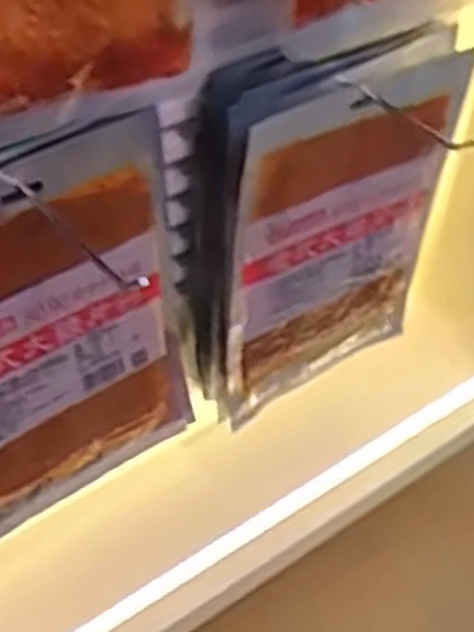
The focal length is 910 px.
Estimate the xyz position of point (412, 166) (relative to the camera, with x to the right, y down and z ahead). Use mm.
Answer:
(114, -96, 593)

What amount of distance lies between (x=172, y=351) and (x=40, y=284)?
0.128 m

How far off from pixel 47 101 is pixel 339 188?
0.230 metres

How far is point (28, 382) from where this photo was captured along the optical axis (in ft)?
1.722

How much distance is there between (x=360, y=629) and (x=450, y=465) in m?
0.161

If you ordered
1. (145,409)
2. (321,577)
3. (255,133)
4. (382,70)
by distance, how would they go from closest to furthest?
1. (255,133)
2. (382,70)
3. (145,409)
4. (321,577)

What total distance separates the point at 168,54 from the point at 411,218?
27.4 centimetres

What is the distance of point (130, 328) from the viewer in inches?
21.91

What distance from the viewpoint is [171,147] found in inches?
21.22

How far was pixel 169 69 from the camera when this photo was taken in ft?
1.356

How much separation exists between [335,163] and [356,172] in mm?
24

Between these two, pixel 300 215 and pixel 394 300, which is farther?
pixel 394 300

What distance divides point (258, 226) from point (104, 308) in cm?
10.3

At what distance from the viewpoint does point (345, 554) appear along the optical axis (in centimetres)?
69.8

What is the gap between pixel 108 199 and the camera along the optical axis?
0.494 meters

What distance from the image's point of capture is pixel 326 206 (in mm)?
570

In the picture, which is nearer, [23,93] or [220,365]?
[23,93]

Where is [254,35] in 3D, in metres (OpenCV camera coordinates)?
(0.010, -0.156, 0.516)

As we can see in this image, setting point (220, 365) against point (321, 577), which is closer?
point (220, 365)

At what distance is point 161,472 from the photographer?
716mm

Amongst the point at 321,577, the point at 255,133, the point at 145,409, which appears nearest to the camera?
the point at 255,133

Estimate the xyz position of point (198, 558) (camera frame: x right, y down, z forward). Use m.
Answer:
(-0.028, 0.175, 0.643)

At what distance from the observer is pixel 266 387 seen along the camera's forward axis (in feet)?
2.130
